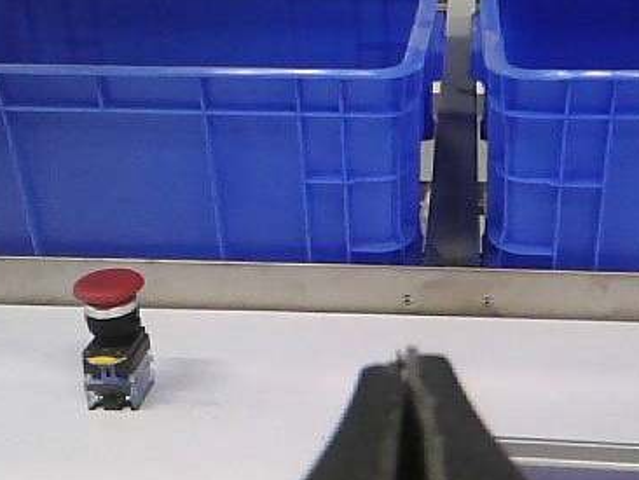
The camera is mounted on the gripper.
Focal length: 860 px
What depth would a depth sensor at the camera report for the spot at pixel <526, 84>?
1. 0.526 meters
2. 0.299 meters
1. 0.526 meters
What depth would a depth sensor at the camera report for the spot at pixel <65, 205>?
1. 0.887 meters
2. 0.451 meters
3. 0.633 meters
3. 0.633 meters
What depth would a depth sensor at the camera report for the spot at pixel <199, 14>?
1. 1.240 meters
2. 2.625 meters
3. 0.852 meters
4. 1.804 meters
3. 0.852 meters
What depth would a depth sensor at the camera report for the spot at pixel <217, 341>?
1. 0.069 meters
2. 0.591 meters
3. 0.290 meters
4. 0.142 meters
2. 0.591 meters
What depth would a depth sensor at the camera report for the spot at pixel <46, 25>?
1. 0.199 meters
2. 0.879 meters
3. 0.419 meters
2. 0.879 meters
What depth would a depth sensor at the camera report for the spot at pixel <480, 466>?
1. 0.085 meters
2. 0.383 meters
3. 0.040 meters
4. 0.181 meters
1. 0.085 meters
